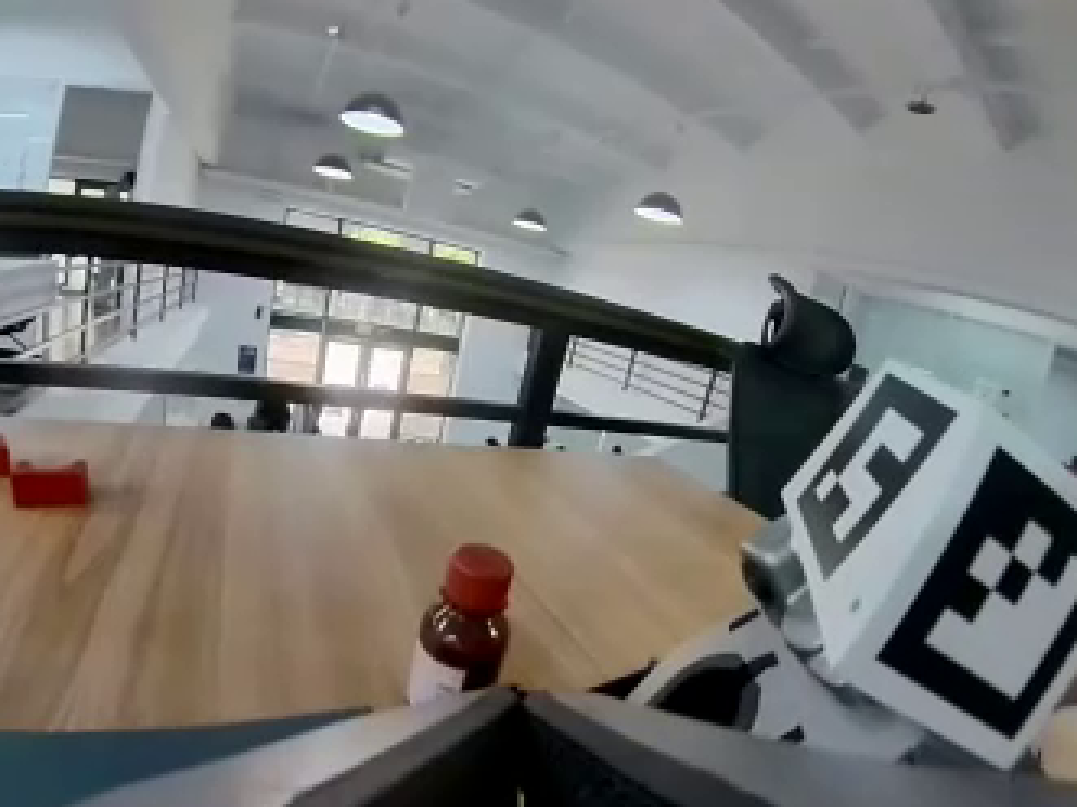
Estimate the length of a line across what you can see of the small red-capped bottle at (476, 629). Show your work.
Physical size ≈ 4.2 cm
Opposite edges: (424, 618), (510, 637)
Size in the image = sqrt((510 - 424)^2 + (637 - 618)^2) = 88 px
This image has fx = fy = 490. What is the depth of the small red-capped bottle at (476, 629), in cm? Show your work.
Depth = focal length * physical size / size in the image = 490 * 4.2 / 88 = 23.4 cm
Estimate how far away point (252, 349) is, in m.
6.334
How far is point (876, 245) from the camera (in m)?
3.803
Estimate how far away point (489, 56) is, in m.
4.158
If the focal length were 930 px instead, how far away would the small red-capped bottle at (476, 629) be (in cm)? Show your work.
Depth = focal length * physical size / size in the image = 930 * 4.2 / 88 = 44.4 cm
